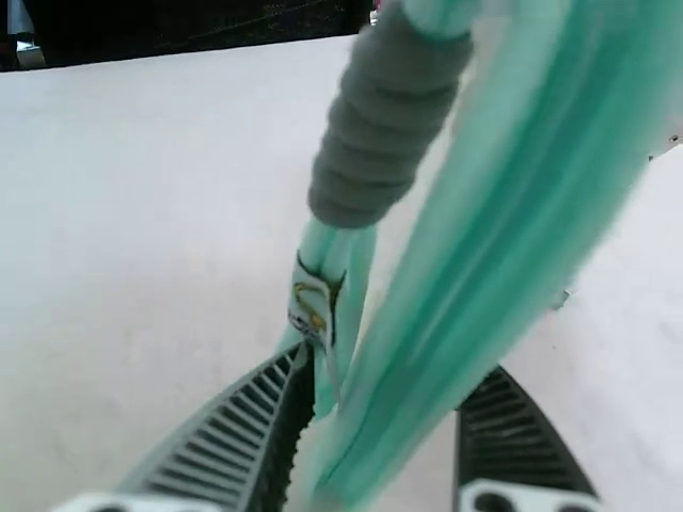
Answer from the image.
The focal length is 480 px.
> Find the distance between pixel column 662, row 414 and the camera. Give it in cm. Reply in plain English.
It's roughly 24.1 cm from the lens.
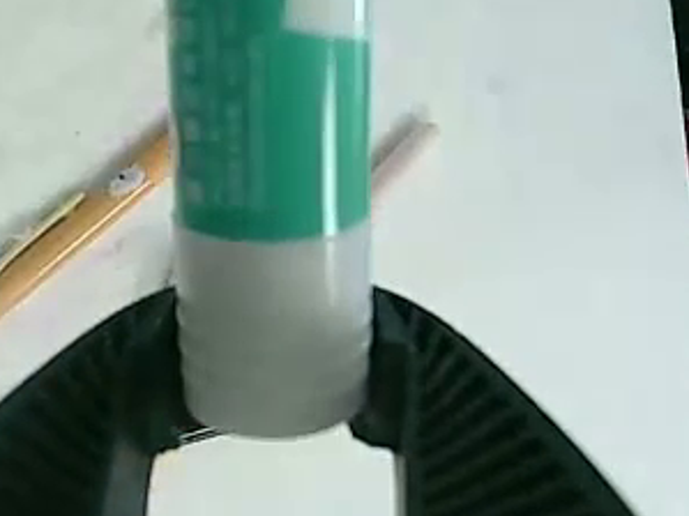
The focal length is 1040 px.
> Find the distance between the orange pencil located at column 51, row 243 and the camera. Give it in cm. Reply in plain English.
It's roughly 32.9 cm from the lens.
